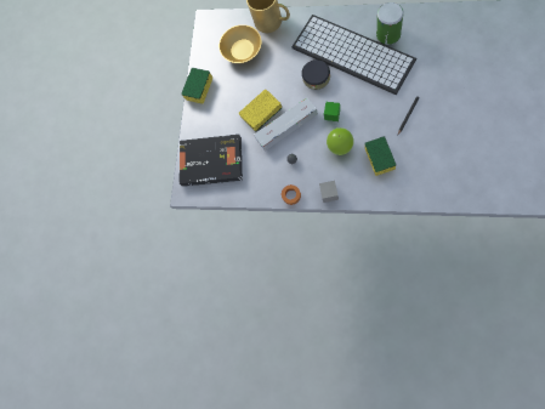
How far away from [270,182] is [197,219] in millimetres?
1083

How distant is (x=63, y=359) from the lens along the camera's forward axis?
2.375m

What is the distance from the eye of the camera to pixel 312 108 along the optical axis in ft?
4.651

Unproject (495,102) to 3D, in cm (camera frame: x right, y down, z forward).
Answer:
(63.5, -29.0, 136.5)

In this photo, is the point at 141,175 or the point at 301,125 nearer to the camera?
the point at 301,125

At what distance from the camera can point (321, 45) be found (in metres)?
1.489

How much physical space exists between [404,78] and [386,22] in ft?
0.548

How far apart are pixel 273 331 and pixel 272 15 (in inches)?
53.92

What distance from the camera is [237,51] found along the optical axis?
5.084 feet

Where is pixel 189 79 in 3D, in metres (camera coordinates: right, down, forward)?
(-0.251, -0.382, 1.512)

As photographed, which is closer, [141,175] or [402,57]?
[402,57]

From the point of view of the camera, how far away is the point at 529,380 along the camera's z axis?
2001 mm

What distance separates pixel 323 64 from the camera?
1.451 meters

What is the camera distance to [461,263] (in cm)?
216.2

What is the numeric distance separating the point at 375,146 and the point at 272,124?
0.995 feet

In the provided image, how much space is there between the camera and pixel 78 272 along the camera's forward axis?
2474mm

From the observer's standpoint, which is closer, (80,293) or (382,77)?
(382,77)

